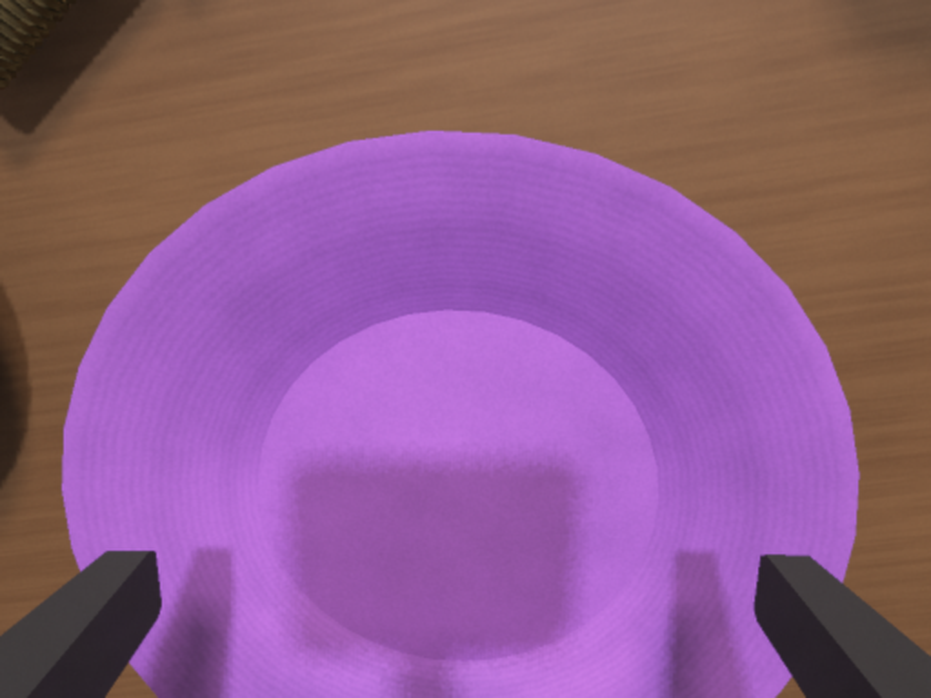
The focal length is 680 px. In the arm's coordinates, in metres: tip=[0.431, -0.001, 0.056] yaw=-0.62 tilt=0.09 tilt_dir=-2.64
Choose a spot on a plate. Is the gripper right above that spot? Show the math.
Plate: pixel (457, 433)
Where the gripper would land: (466, 462)
Gap right in the image ≈ -0.002 m
Gap up in the image ≈ 0.007 m
Image right, in the arm's axes = (cos(yaw), sin(yaw)) = (cos(-0.62), sin(-0.62)) = (0.814, -0.581)
Image up, in the arm's axes = (-sin(yaw), cos(yaw)) = (0.581, 0.814)
Move = gap right × image right + gap up × image up = -0.002 × (0.814, -0.581) + 0.007 × (0.581, 0.814) = (0.002, 0.007) m
New position = tip + move = (0.431, -0.001) + (0.002, 0.007) = (0.433, 0.006) m
Length of the move = √(0.002² + 0.007²) = 0.007 m
Lined up (within 0.02 m)? 0.007 < 0.02, so yes
